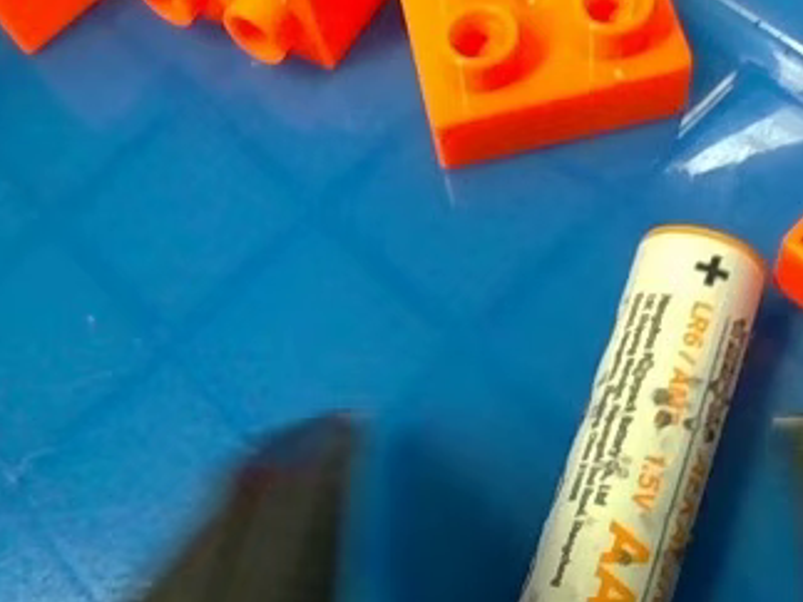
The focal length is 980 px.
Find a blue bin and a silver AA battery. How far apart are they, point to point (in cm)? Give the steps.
Blue bin: pixel (8, 354), depth ≈ 12.8 cm
Silver AA battery: pixel (647, 461), depth ≈ 10.0 cm
Difference in the image plane ≈ 7.8 cm
Depth difference = 12.8 − 10.0 = 2.8 cm
Distance = √(difference in the image plane² + depth difference²) = √(7.8² + 2.8²) = 8.3 cm
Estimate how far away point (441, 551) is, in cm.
11.0
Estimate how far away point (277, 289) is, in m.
0.124
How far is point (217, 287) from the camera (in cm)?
12.6
